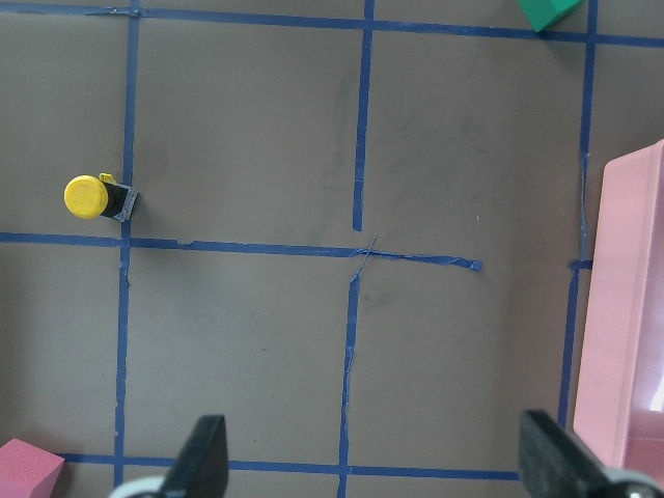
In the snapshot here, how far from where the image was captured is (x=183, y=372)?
1.682 feet

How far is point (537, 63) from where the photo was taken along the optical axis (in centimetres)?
49.8

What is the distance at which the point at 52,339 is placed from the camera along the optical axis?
50.9cm

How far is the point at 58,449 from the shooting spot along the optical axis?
516 millimetres

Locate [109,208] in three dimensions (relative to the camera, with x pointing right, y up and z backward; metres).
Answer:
(-0.213, 0.041, -0.458)

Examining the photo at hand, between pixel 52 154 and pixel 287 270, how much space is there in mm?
272

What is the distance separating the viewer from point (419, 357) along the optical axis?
1.691ft

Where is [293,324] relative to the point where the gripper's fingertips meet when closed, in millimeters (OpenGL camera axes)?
(-55, -20, -351)

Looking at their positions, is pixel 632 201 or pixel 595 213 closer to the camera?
pixel 632 201

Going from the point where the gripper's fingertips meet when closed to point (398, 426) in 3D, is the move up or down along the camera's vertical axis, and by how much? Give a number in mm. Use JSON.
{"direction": "down", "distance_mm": 132}

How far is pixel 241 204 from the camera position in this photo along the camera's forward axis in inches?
19.80

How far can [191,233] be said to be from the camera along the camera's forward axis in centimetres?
50.4

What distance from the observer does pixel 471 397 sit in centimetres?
51.9

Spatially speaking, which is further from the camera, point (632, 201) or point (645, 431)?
point (645, 431)

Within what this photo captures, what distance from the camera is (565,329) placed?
0.52 m

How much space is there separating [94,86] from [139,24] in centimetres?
7.8

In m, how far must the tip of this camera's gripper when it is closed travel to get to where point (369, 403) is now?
0.37

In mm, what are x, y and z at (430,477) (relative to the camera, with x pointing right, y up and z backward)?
(105, -247, -523)

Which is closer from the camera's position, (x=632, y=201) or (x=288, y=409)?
(x=632, y=201)

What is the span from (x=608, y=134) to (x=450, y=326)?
26.1cm

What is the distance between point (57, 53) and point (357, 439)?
0.51 metres

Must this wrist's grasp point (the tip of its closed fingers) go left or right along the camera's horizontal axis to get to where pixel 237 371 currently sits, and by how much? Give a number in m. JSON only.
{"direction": "left", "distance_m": 0.115}

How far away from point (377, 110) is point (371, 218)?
112 mm

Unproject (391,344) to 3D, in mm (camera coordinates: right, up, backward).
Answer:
(62, -101, -514)

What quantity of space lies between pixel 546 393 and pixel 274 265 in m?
0.32
